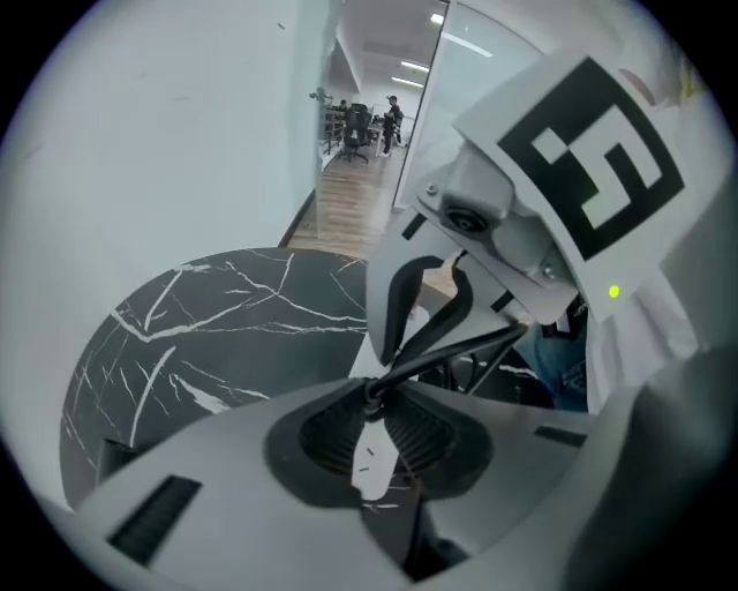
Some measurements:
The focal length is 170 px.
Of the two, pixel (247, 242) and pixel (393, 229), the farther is pixel (247, 242).
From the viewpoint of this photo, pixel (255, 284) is 7.7 in away.
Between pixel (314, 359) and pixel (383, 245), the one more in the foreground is pixel (383, 245).
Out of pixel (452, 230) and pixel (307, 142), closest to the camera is pixel (452, 230).
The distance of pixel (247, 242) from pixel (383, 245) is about 35.3 in.
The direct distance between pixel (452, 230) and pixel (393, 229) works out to 1.5 in.
